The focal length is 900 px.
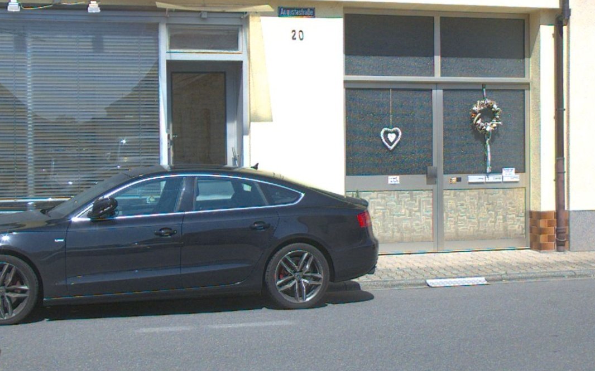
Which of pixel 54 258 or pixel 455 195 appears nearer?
pixel 54 258

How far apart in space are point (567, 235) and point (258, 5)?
5330 millimetres

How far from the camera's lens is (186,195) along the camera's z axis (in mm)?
8820

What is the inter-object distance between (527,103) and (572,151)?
91cm

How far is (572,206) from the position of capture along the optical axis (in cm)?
1283

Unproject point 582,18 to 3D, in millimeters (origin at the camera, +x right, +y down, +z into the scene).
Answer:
(4070, -2275, 12750)

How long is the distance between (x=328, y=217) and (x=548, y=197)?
4951 millimetres

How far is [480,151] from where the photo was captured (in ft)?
42.1

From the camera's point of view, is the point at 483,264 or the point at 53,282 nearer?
the point at 53,282

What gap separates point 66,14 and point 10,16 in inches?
26.2

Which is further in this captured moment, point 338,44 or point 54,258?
point 338,44

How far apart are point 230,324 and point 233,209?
1205 millimetres

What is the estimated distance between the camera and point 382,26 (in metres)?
12.4

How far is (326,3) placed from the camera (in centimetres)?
1188

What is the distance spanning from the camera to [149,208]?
10.1 metres

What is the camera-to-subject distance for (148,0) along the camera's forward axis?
37.2ft

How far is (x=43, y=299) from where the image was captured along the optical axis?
8.63 meters

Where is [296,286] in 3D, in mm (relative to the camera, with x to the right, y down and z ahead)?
(-11, 950, 8952)

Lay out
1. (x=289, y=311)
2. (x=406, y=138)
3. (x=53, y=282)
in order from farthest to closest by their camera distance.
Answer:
(x=406, y=138) > (x=289, y=311) > (x=53, y=282)

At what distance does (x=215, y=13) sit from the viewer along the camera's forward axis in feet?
37.8

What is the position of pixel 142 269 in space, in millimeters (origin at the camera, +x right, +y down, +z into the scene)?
(-1458, 758, 8501)

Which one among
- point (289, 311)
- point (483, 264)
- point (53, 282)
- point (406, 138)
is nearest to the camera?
point (53, 282)

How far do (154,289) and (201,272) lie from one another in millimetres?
460
